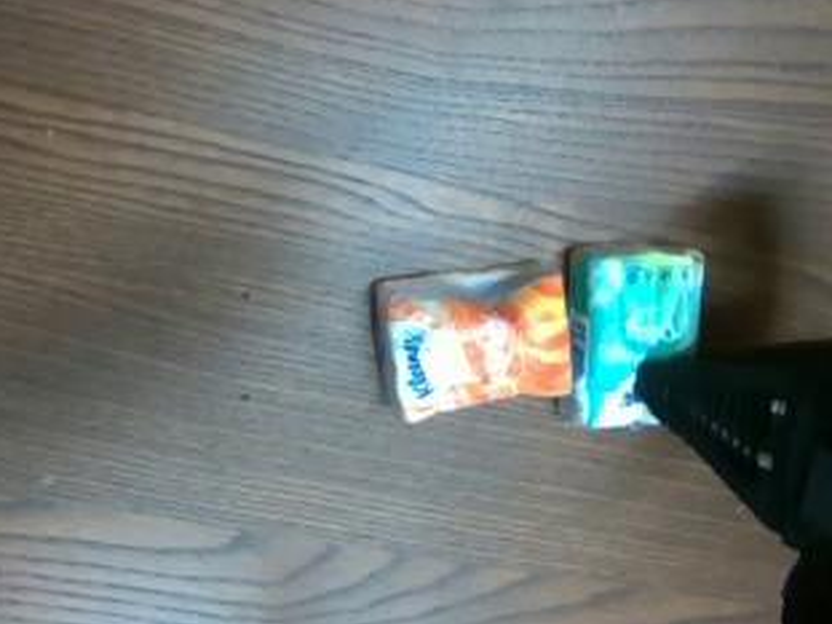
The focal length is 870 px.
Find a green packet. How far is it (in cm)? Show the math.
Position in the image: (632, 285)
Opposite edges: (630, 426), (637, 246)
Apparent size = sqrt((637 - 630)**2 + (426 - 246)**2) = 180 px
Real size ~ 7.4 cm
Distance from the camera = focal length * real size / apparent size = 870 * 7.4 / 180 = 35.8 cm
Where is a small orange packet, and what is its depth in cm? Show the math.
Position in the image: (472, 333)
Opposite edges: (382, 353), (568, 329)
Apparent size = sqrt((568 - 382)**2 + (353 - 329)**2) = 188 px
Real size ~ 7.5 cm
Distance from the camera = focal length * real size / apparent size = 870 * 7.5 / 188 = 34.7 cm
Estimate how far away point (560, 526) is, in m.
0.391
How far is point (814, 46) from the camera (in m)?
0.380
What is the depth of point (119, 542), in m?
0.363
